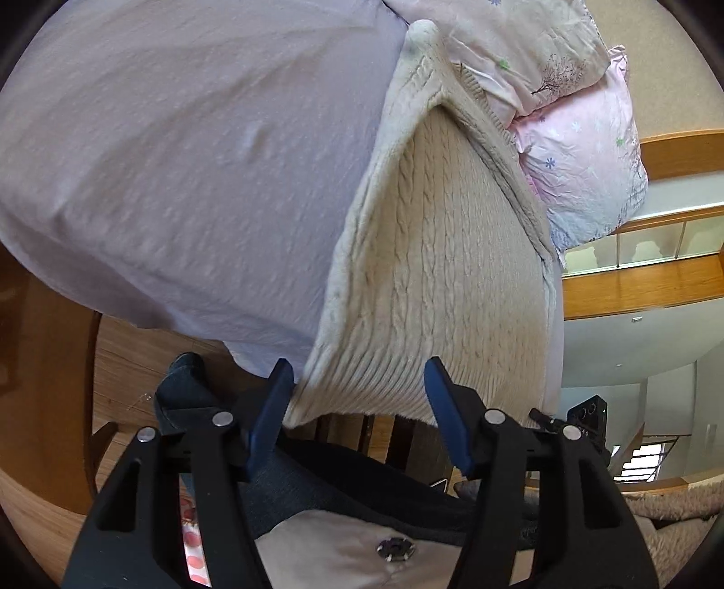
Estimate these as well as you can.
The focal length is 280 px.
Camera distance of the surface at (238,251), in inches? around 3.7 in
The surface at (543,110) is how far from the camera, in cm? around 36.1 cm
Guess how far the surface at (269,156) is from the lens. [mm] around 105 mm
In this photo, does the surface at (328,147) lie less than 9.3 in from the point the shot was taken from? yes
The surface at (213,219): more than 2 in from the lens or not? yes
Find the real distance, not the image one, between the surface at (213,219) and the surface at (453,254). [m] around 0.159 m
